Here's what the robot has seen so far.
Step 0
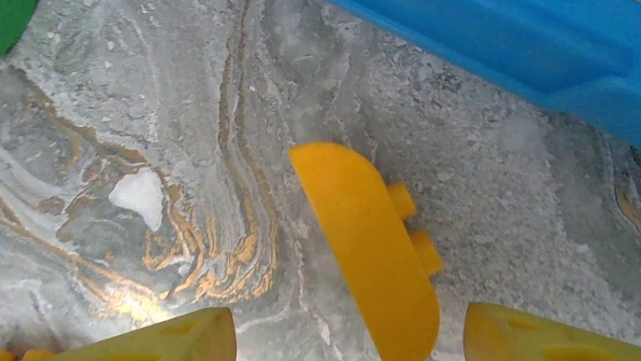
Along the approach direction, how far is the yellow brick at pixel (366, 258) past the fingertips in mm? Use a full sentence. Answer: The forward distance from the fingertips along the gripper's axis to the yellow brick at pixel (366, 258) is 15 millimeters.
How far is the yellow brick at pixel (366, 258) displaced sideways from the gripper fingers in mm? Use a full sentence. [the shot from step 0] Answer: In the left-right direction, the yellow brick at pixel (366, 258) is displaced from the claw by 4 millimeters to the right.
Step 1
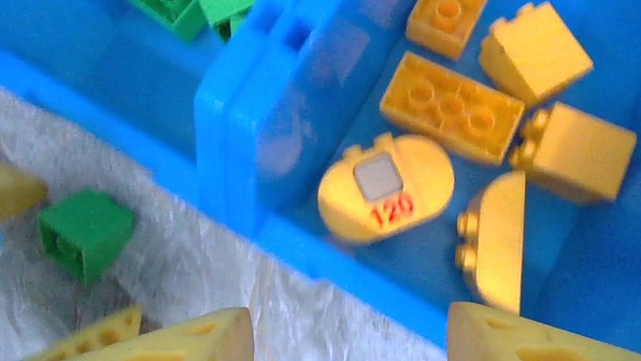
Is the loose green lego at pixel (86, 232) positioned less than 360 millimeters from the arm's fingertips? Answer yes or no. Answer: yes
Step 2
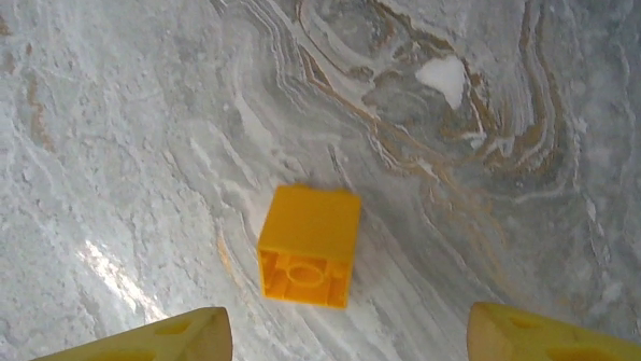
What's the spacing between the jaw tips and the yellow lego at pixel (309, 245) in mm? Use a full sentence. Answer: The distance separating the yellow lego at pixel (309, 245) from the fingertips is 46 millimeters.
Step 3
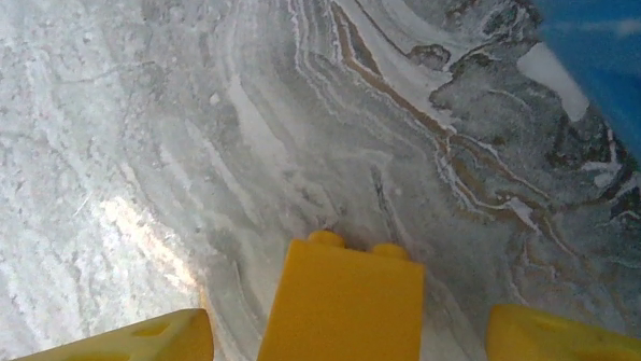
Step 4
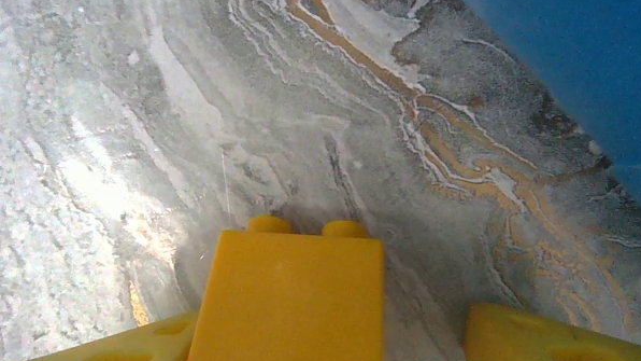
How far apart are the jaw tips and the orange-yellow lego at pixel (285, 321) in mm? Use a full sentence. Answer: From the end effector fingertips to the orange-yellow lego at pixel (285, 321) it is 26 millimeters.
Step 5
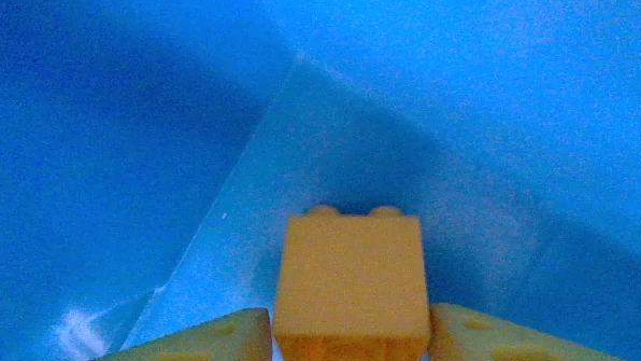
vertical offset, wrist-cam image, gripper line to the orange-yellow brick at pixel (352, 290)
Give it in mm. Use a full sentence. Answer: In the end effector's frame, the orange-yellow brick at pixel (352, 290)'s up/down displacement from the approach line is 11 millimeters up.
